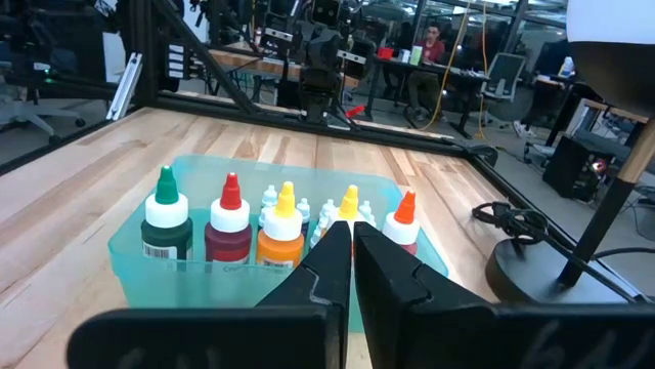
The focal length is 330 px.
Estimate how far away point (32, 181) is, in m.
0.392
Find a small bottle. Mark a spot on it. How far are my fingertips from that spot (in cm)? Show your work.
Where the fingertips would meet: at (358, 242), depth ≈ 10.9 cm
Small bottle: at (167, 226), depth ≈ 21.5 cm
Ahead = object depth − fingertip depth = 21.5 − 10.9 = 10.6 cm
Right of the fingertips ≈ -11.4 cm
Down from the fingertips ≈ 0.8 cm
Total distance = √(ahead² + right² + down²) = √(10.6² + (-11.4)² + 0.8²) = 15.6 cm
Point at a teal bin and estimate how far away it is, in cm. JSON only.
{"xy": [165, 283], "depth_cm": 22.0}
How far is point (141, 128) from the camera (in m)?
0.606
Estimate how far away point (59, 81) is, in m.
0.764
